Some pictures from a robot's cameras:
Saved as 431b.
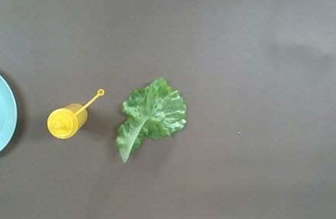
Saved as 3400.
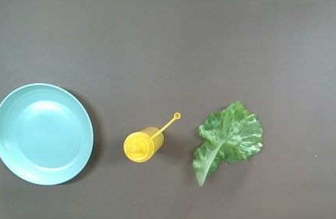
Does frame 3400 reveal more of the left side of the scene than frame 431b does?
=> yes
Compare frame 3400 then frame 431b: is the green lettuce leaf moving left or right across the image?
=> left
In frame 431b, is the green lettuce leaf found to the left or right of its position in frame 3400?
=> left
